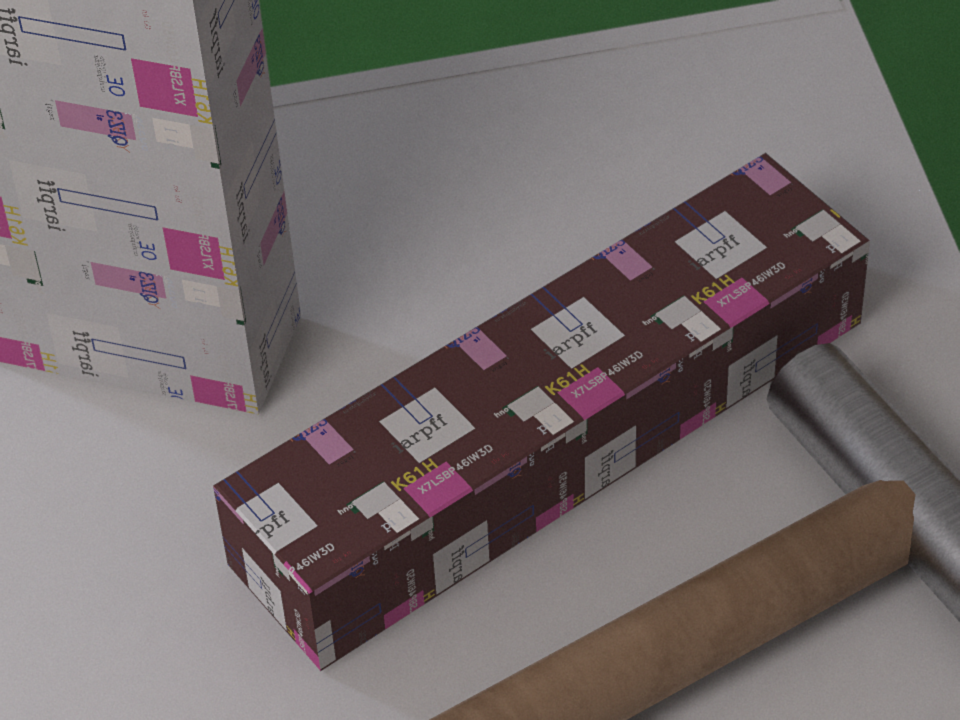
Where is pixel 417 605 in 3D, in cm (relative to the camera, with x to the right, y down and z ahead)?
(-1.7, 6.9, 75.3)

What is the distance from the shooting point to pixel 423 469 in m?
0.737

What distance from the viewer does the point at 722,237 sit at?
31.03 inches

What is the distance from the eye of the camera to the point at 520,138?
2.859 ft

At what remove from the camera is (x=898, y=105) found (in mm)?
1406

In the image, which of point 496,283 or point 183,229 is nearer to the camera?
point 183,229

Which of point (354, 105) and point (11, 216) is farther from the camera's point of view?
point (354, 105)

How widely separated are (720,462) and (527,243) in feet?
0.340

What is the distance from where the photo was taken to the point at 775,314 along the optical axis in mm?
778

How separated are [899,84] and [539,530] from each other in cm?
70.4

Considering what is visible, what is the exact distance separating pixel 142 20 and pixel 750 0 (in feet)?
2.685

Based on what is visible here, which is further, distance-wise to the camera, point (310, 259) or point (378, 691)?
point (310, 259)

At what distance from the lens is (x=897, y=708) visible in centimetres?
72.9

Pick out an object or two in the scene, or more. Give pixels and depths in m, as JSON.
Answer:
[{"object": "box", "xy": [539, 408], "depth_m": 0.750}]

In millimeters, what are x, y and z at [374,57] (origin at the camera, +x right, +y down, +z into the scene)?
(-56, -162, 1444)

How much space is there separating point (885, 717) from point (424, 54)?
0.775 meters

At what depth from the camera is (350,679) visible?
74.1 centimetres

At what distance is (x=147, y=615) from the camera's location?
75.7cm
